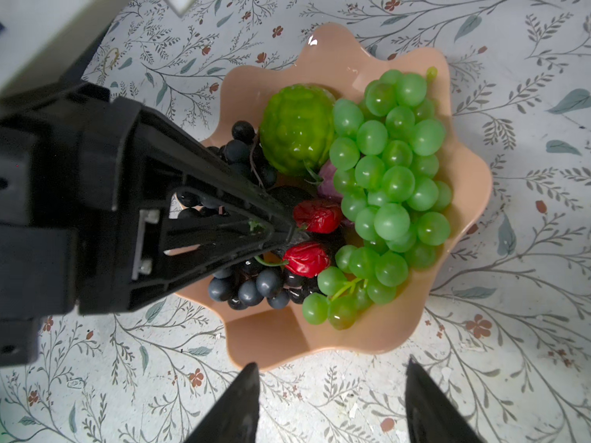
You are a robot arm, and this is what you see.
<question>Would the hand remain short of the bumpy lime-green fruit following a 7.1 in forward move along its axis?</question>
<answer>No</answer>
<question>Would the hand remain short of the peach-pink scalloped plastic bowl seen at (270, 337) following a 6 in forward move along its axis?</question>
<answer>No</answer>
<question>Sideways adjustment for the bumpy lime-green fruit? Give it in inches.</question>
<answer>left by 1.0</answer>
<question>How far sideways must you move the gripper to be aligned with the peach-pink scalloped plastic bowl? Give it in inches.</question>
<answer>left by 1.7</answer>
